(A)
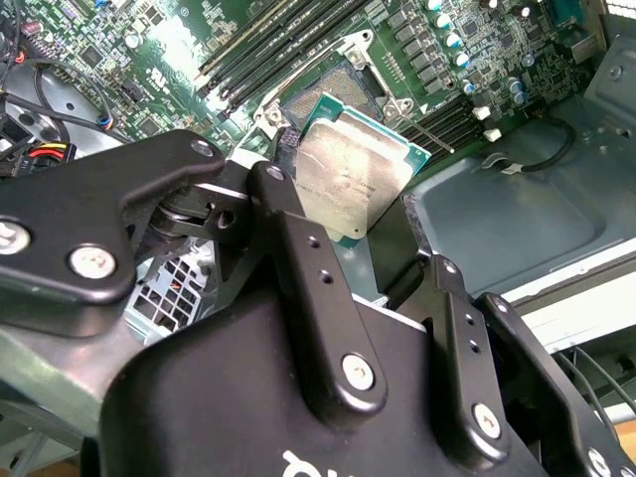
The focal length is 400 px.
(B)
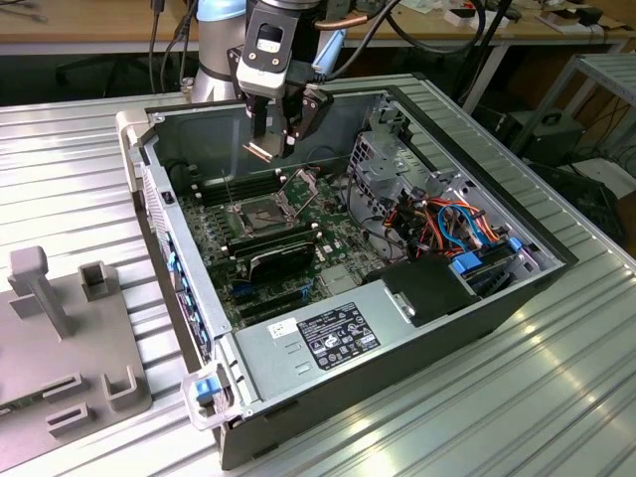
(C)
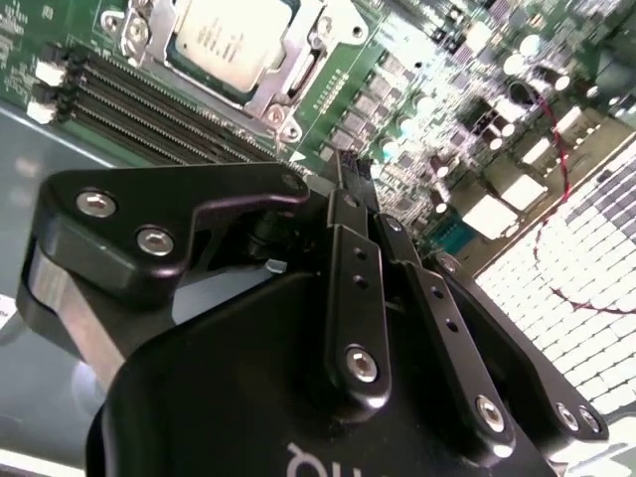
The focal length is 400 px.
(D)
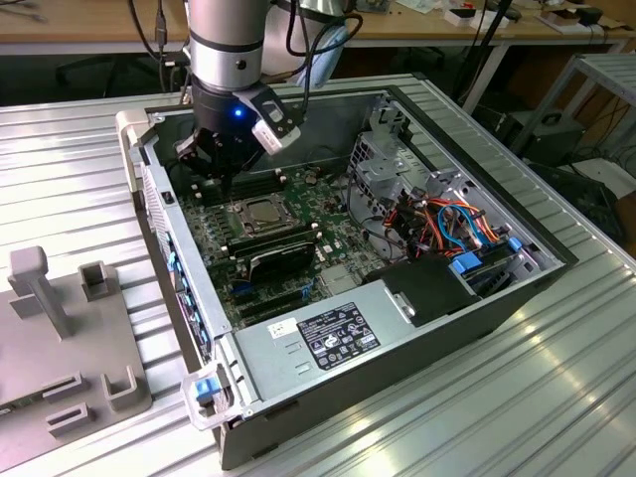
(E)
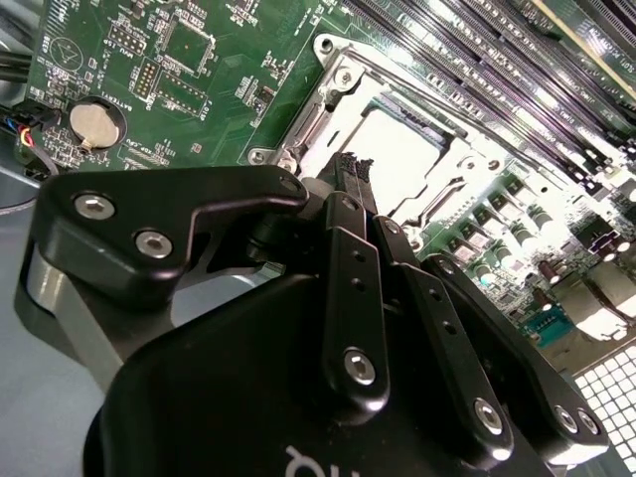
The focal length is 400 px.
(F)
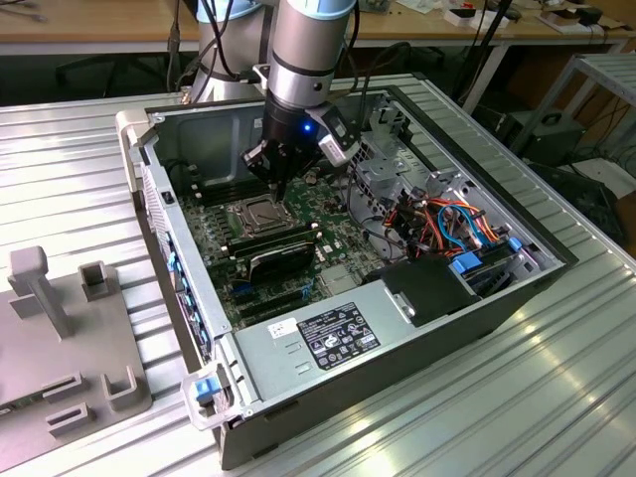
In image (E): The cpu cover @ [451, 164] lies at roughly 176 millimetres from the camera.
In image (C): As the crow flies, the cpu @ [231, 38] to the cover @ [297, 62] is 30 millimetres.
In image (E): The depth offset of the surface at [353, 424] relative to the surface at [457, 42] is -85 millimetres.
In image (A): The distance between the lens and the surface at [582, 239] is 195 millimetres.
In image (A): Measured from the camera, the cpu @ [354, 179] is 147 millimetres away.
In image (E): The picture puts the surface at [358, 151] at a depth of 171 millimetres.
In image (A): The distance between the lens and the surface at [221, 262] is 109 millimetres.
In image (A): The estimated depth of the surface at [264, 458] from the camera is 54 millimetres.
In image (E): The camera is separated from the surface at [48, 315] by 80 millimetres.
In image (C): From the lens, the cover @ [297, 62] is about 177 millimetres away.
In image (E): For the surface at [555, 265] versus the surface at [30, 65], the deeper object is the surface at [555, 265].
